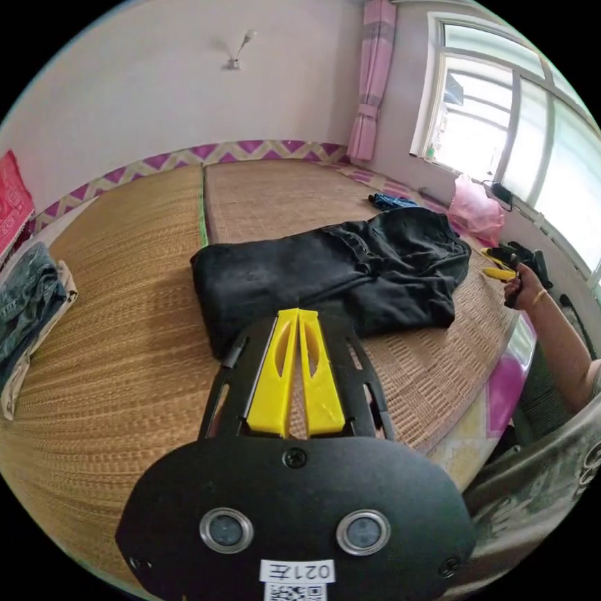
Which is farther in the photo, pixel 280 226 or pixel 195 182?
pixel 195 182

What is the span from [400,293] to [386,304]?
0.077m

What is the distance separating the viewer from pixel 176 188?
1.159m

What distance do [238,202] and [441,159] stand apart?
240.3cm

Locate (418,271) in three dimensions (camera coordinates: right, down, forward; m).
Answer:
(0.387, -0.099, 0.575)

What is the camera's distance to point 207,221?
2.408 feet

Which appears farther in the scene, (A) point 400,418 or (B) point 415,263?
(B) point 415,263

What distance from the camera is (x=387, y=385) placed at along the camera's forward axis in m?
0.334

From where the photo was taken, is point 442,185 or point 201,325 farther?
point 442,185

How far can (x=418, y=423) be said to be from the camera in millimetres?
283

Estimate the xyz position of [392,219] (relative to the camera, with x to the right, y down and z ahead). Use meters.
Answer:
(0.407, -0.362, 0.774)

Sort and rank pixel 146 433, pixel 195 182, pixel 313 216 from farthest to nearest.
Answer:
pixel 195 182 > pixel 313 216 > pixel 146 433

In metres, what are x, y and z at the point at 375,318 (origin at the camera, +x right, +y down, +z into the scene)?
(0.167, 0.039, 0.418)

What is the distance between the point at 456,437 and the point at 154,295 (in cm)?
77.6

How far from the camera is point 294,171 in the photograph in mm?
1671

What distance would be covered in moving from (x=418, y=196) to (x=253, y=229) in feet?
6.318

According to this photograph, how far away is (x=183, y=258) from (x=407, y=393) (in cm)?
68.9

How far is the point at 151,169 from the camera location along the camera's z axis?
1696mm

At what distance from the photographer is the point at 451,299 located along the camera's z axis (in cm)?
47.2

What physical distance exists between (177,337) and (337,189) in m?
1.413

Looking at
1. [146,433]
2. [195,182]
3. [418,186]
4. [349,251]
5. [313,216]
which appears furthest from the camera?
[418,186]

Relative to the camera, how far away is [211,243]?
607mm

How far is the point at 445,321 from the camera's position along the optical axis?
452 mm
